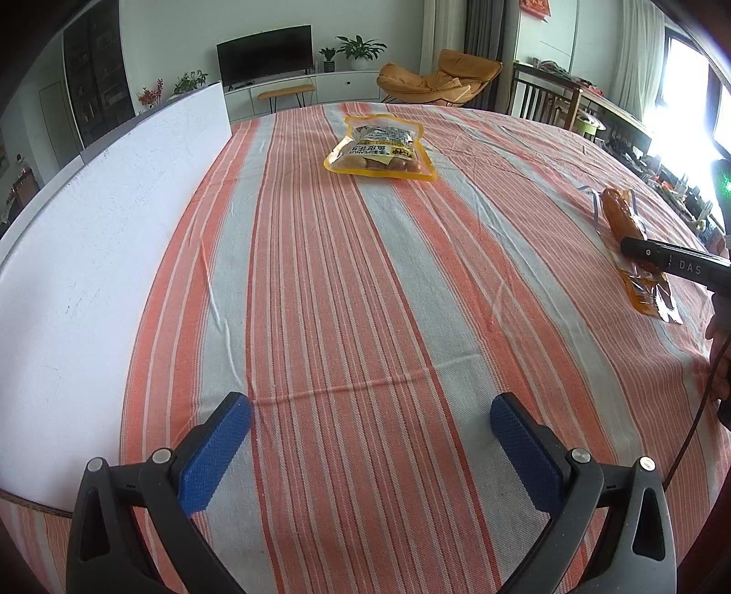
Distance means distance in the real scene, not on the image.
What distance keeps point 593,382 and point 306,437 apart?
150mm

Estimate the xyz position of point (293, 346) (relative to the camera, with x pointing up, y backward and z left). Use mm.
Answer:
(-16, -132, 37)

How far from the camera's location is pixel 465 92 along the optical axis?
131.6 centimetres

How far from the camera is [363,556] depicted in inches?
3.03

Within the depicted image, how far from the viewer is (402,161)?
0.214 meters

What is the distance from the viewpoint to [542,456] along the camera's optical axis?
6.5 cm

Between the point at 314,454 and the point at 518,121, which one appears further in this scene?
the point at 518,121

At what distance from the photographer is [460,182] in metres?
0.230

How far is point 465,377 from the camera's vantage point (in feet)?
0.400

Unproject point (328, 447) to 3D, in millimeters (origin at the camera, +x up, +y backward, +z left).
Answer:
(-54, -104, 17)

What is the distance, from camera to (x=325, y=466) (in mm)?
99

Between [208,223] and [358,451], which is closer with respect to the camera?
[358,451]

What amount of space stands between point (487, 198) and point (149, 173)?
27.9 cm

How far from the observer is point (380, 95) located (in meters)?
2.045

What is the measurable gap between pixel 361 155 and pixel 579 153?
19.01 inches

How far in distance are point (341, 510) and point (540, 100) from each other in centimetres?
251.3

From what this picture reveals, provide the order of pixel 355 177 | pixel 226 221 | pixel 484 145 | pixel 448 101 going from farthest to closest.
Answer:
pixel 448 101, pixel 484 145, pixel 355 177, pixel 226 221

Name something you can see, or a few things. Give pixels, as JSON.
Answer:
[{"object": "white board", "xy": [91, 255]}]
